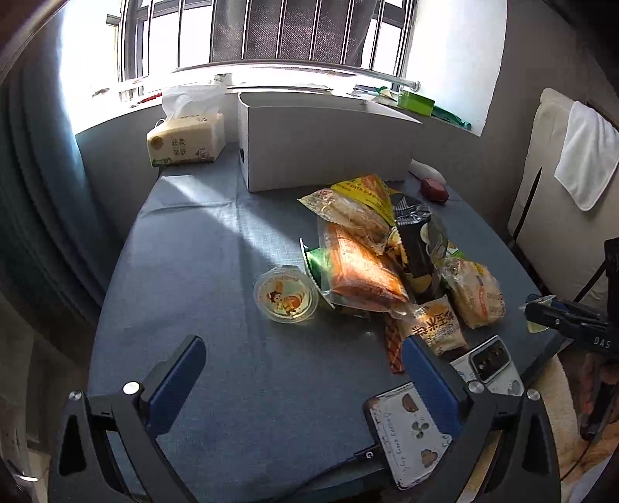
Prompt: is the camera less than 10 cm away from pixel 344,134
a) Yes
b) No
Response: b)

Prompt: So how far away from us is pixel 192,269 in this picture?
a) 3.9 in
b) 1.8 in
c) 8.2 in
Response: c)

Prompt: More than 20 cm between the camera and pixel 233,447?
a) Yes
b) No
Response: b)

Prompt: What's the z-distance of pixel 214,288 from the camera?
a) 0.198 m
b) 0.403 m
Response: a)

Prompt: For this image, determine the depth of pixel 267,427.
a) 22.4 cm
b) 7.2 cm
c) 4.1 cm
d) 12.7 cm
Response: d)

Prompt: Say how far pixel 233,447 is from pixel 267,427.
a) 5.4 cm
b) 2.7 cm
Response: b)

